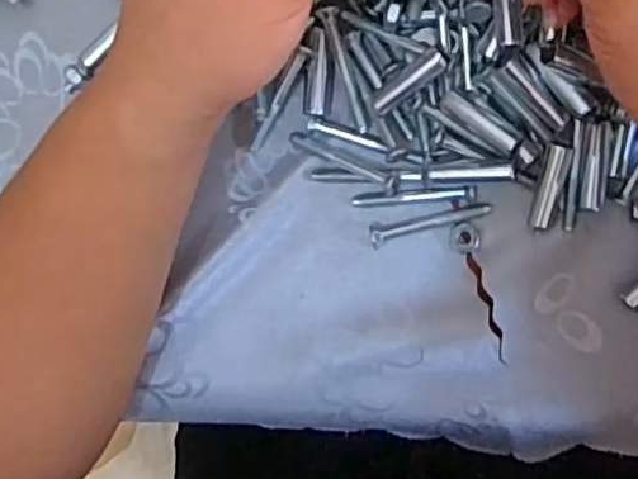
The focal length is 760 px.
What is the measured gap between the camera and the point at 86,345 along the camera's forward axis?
0.32 metres

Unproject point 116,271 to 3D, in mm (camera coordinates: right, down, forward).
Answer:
(-76, 12, 301)

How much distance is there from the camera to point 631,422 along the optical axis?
340 mm

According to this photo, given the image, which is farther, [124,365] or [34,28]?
[34,28]

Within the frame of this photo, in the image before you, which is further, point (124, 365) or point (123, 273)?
point (124, 365)

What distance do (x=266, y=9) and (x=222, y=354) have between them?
0.18 meters

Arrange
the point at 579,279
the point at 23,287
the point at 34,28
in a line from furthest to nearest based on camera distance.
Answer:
the point at 34,28 > the point at 579,279 > the point at 23,287

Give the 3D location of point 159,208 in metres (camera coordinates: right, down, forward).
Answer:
(-0.059, -0.012, 0.298)

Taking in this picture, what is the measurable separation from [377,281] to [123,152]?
131 millimetres

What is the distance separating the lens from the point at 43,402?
1.049 feet

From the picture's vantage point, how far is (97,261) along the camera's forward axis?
0.958 ft

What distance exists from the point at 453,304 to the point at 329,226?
0.07 metres

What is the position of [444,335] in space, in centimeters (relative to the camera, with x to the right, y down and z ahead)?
(5.8, 4.4, 34.3)

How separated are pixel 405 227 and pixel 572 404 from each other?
11.5 cm

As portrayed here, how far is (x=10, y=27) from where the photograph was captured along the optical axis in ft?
1.24

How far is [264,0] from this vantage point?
9.61 inches

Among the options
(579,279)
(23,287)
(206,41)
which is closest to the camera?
(206,41)

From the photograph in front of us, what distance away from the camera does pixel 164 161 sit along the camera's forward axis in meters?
0.28

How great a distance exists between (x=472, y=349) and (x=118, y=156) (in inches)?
6.81

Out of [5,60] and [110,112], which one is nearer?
[110,112]

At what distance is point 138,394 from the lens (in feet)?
1.23

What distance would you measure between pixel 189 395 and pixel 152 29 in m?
0.18

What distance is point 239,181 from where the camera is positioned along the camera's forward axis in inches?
14.26
